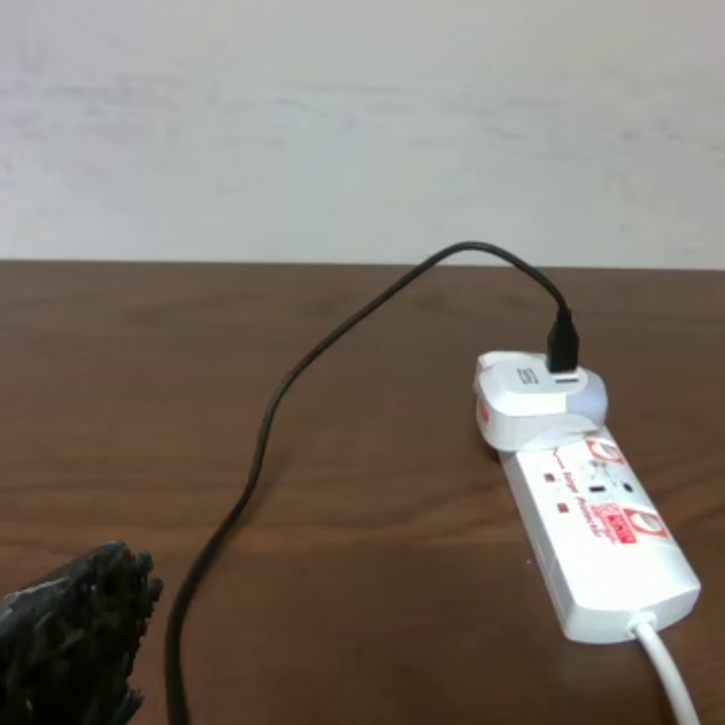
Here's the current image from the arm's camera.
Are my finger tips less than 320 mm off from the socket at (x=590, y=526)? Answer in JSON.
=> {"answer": true}
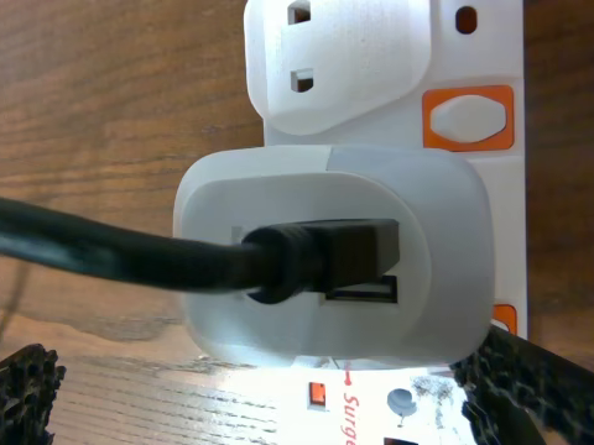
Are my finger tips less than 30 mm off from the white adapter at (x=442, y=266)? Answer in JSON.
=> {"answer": false}
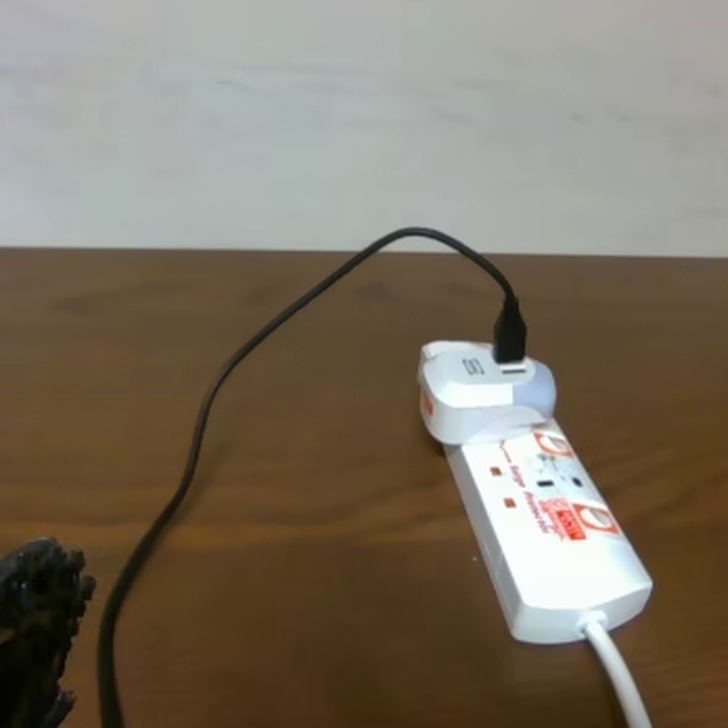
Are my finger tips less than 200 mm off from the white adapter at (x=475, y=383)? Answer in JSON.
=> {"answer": false}
